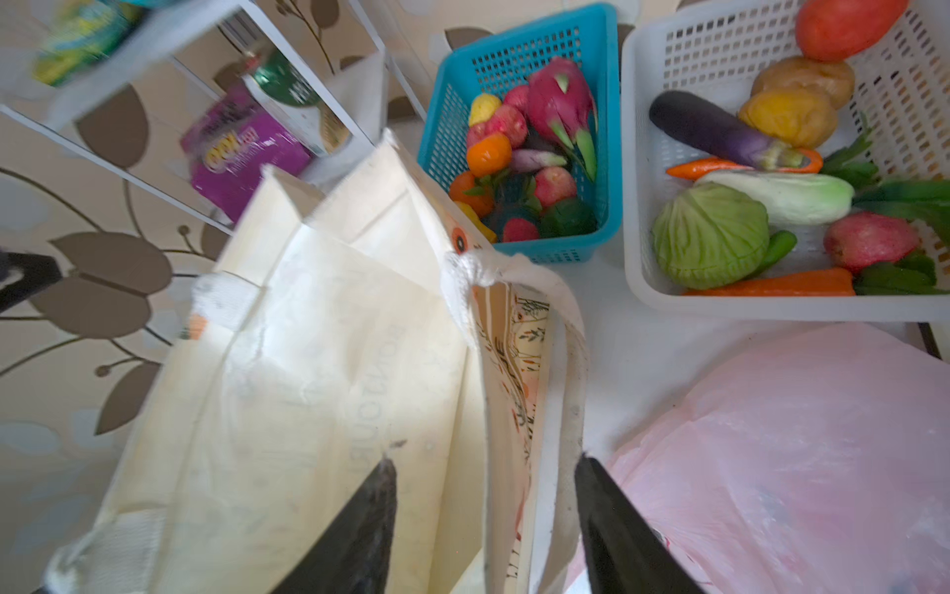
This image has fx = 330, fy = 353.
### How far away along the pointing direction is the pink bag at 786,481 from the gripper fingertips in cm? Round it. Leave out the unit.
10

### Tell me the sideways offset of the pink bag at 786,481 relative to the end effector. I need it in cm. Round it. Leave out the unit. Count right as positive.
24

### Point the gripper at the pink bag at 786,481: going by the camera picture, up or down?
down

